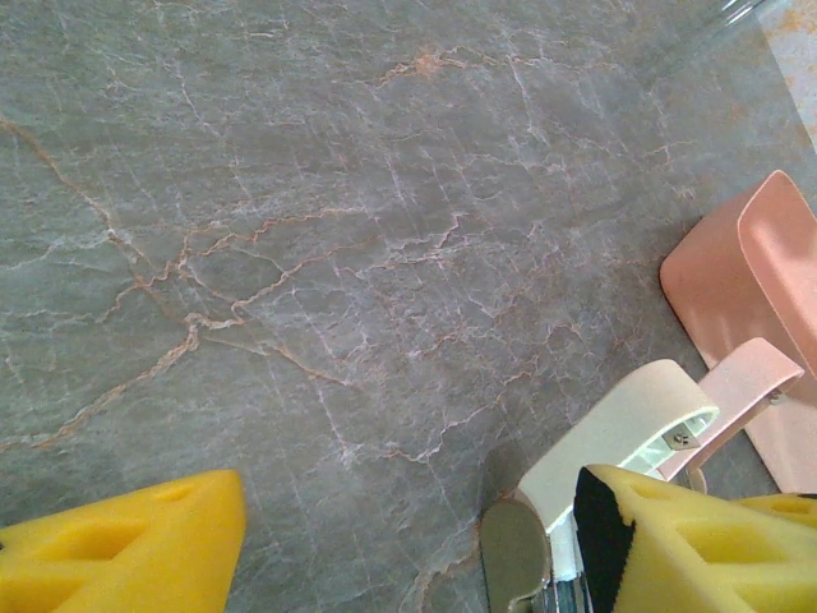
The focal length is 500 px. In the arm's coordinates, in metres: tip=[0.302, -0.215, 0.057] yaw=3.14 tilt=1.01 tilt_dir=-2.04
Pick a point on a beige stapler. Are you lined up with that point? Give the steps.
Beige stapler: pixel (613, 428)
Going straight down, the gripper lands at: (306, 501)
Error right in the picture ≈ 0.055 m
Error up in the picture ≈ 0.015 m
Picture right, in the arm's axes = (cos(yaw), sin(yaw)) = (cos(3.14), sin(3.14)) = (-1.000, 0.002)
Picture up, in the arm's axes = (-sin(yaw), cos(yaw)) = (-0.002, -1.000)
Move = error right × picture right + error up × picture up = 0.055 × (-1.000, 0.002) + 0.015 × (-0.002, -1.000) = (-0.055, -0.015) m
New position = tip + move = (0.302, -0.215) + (-0.055, -0.015) = (0.247, -0.230) m
Distance to move = √((-0.055)² + (-0.015)²) = 0.057 m
Lined up (within 0.02 m)? 0.057 ≥ 0.02, so no
